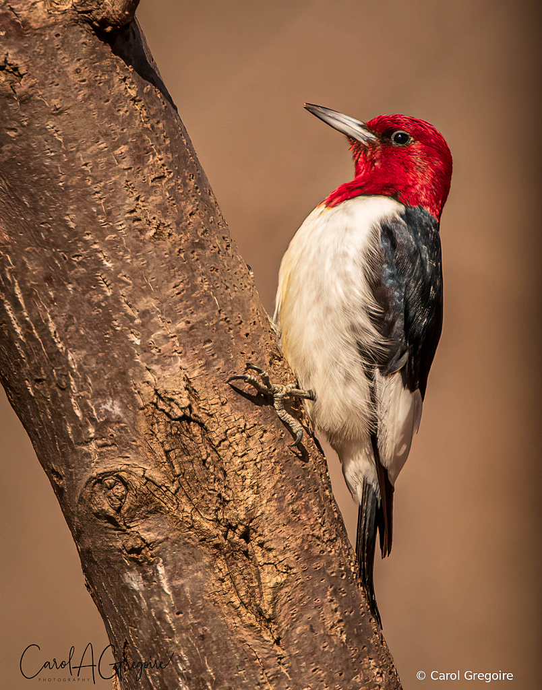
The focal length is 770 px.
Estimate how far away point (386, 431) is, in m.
0.30
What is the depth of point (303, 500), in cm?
23.0
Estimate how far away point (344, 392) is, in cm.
29.4
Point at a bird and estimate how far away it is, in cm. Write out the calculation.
Location: (367, 310)
Opposite edges: (375, 616), (379, 116)
Apparent size = √((379 − 375)² + (616 − 116)²) = 500 px
Real size ≈ 19.5 cm
Distance from the camera = focal length × real size / apparent size = 770 × 19.5 / 500 = 30.0 cm
